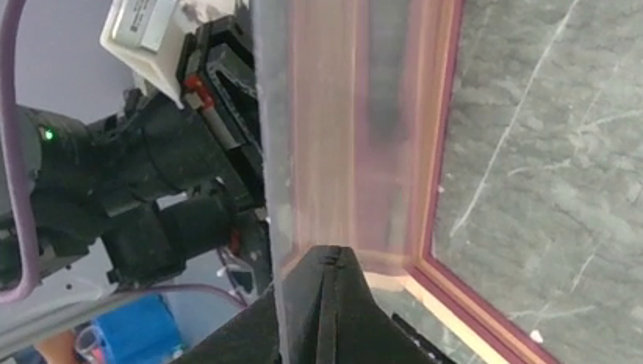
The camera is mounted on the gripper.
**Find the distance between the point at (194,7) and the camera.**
Estimated at 65.2 cm.

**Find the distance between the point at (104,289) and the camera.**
Estimated at 65.1 cm.

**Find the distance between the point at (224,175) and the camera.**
Estimated at 38.2 cm.

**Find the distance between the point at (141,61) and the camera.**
Estimated at 34.6 cm.

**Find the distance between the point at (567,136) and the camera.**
Estimated at 32.8 cm.

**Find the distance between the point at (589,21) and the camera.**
Estimated at 29.6 cm.

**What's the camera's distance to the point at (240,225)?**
Around 72.4 cm.

